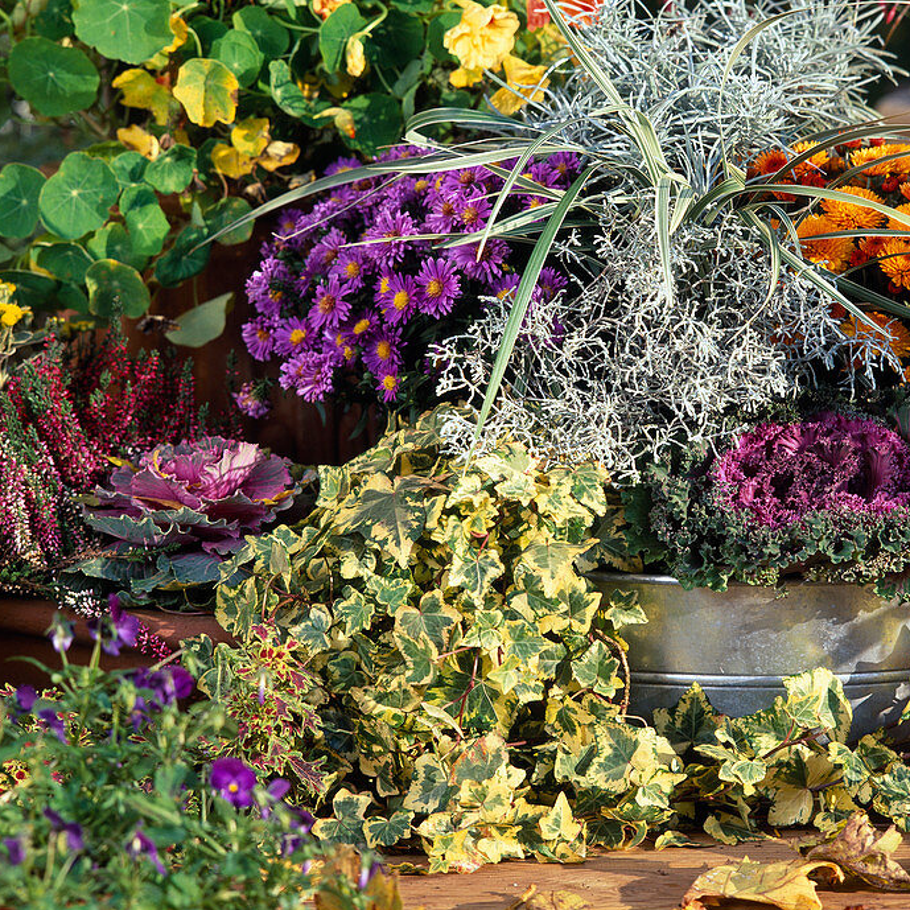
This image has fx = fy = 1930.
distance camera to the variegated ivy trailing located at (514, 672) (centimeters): 138
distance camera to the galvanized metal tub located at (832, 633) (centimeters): 144
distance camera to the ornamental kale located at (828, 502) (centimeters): 139
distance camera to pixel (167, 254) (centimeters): 171
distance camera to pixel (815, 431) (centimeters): 145
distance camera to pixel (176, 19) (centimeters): 168
